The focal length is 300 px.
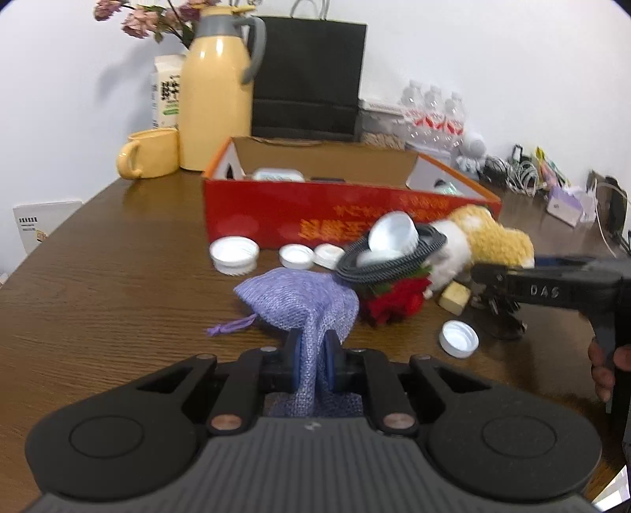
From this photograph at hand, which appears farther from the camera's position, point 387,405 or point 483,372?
point 483,372

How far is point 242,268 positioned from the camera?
0.24 metres

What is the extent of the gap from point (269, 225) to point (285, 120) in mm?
417

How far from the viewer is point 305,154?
0.45 metres

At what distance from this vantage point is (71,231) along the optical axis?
28.2 cm

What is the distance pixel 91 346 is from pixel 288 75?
1.963ft

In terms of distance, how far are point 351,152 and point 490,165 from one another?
526 millimetres

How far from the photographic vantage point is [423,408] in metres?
0.07

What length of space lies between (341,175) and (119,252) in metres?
0.36

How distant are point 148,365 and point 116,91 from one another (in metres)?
0.80

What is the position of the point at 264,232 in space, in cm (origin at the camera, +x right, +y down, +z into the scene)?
(-4.6, -2.9, 26.9)

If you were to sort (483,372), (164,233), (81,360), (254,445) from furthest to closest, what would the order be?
(164,233) → (483,372) → (81,360) → (254,445)

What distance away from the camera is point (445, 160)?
63.3 cm

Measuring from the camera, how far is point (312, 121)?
0.58 m

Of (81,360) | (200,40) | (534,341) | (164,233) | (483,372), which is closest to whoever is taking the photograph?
(81,360)

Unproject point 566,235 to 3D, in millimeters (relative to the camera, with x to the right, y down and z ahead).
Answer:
(561, -63, 472)

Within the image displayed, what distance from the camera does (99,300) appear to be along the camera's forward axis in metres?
0.20

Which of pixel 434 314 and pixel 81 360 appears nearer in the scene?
pixel 81 360

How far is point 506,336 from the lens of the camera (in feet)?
0.68

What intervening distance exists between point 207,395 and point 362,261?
154 mm

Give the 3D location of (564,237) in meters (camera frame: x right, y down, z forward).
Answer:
(0.532, -0.055, 0.455)

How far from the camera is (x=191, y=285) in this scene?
229 mm

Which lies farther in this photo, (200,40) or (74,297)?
(200,40)
